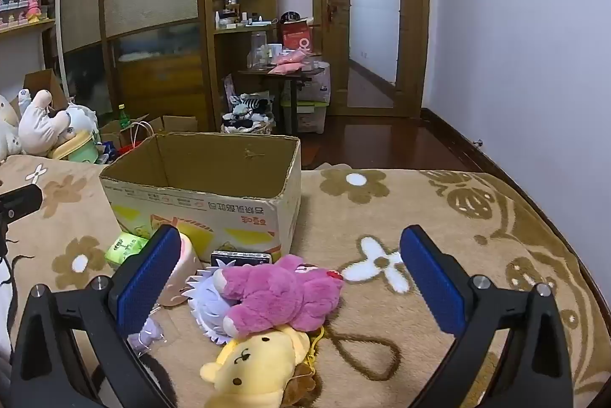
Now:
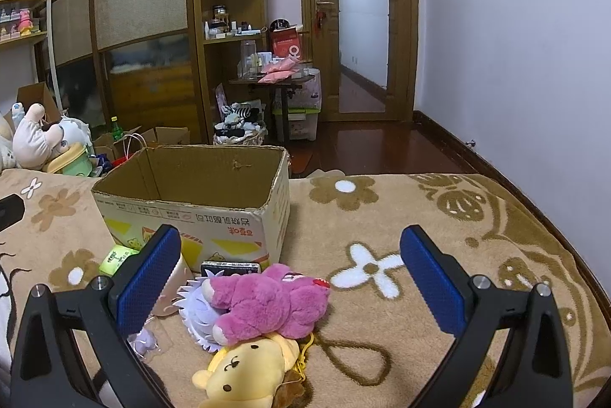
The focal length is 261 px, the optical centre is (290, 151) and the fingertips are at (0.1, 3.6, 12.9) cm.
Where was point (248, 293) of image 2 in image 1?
[262, 284]
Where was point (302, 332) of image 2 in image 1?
[314, 325]
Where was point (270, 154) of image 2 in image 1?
[284, 144]
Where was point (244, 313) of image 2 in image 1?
[256, 304]
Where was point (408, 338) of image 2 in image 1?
[419, 333]
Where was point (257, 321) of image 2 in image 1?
[269, 313]
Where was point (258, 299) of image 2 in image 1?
[272, 290]
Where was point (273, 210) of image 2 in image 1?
[287, 200]
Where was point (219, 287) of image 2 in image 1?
[232, 278]
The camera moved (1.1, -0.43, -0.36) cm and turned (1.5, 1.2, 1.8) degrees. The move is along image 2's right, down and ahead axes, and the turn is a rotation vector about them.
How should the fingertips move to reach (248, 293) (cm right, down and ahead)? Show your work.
Match in image 1: (262, 284)
Lens distortion: too large to triangulate
Depth by eye ≈ 18.4 cm
Right of the camera ≈ -3.4 cm
Down from the camera ≈ 11.3 cm
Offset = (right, down, depth) − fingertips = (-3.4, 11.3, 18.4) − (0.1, 3.6, 12.9) = (-3.5, 7.7, 5.5) cm
Between the fingers? no
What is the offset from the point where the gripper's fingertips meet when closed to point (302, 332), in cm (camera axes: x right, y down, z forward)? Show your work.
Match in image 1: (314, 325)
Lens distortion: too large to triangulate
Depth by eye ≈ 19.6 cm
Right of the camera ≈ 1.1 cm
Down from the camera ≈ 16.4 cm
Offset = (right, down, depth) − fingertips = (1.1, 16.4, 19.6) − (0.1, 3.6, 12.9) = (1.0, 12.8, 6.7) cm
Between the fingers? no
